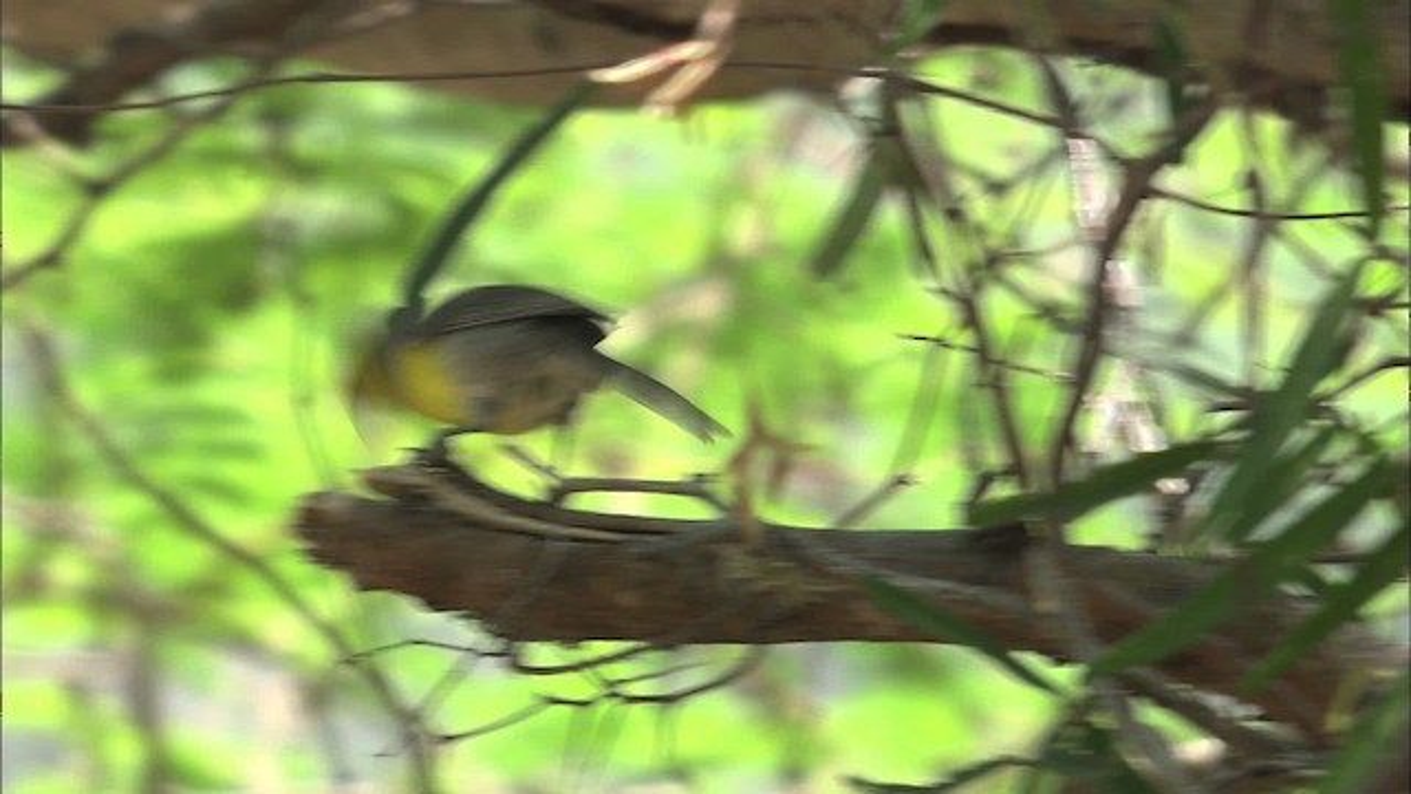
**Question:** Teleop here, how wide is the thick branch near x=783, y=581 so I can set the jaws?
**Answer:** approx. 34 millimetres

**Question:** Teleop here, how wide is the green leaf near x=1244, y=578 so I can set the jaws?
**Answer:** approx. 12 millimetres

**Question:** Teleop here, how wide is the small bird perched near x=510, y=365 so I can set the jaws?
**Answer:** approx. 46 millimetres

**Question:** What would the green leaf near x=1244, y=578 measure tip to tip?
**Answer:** approx. 98 millimetres

